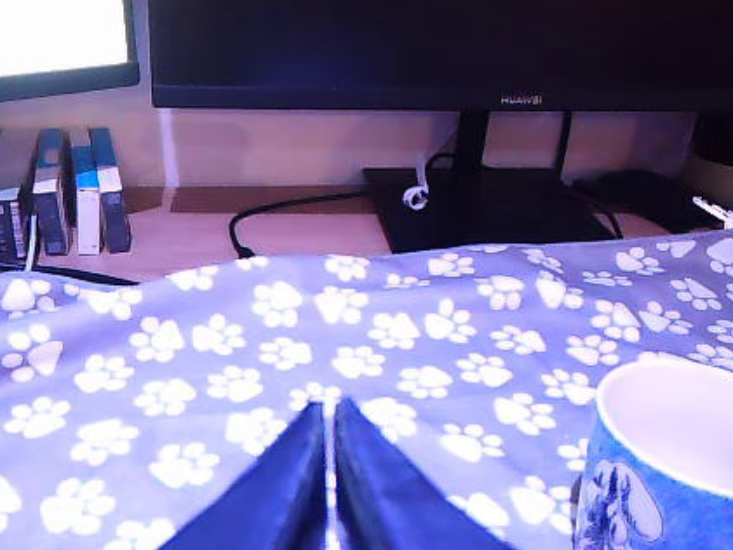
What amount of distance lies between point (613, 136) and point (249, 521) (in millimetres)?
741

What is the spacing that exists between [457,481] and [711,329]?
23.4 centimetres

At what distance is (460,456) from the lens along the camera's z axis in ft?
1.336

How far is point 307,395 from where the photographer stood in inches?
17.44

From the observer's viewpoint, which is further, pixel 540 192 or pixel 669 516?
pixel 540 192

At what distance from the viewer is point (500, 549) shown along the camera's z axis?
84 mm

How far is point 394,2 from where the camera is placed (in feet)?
1.801

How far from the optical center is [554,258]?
576mm

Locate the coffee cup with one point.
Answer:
(695, 474)

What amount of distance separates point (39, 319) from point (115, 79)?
22.7 cm

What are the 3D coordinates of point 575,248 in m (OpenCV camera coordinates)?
(0.151, -0.020, 0.590)

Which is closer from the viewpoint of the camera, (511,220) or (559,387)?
(559,387)

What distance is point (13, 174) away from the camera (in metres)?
0.583

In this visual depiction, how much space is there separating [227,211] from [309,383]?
0.869 ft

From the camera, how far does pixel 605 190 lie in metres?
0.728

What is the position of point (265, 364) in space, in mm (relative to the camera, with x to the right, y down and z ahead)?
(-60, 54, 467)

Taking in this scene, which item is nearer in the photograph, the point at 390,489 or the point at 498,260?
the point at 390,489

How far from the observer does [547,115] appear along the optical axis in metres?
0.748
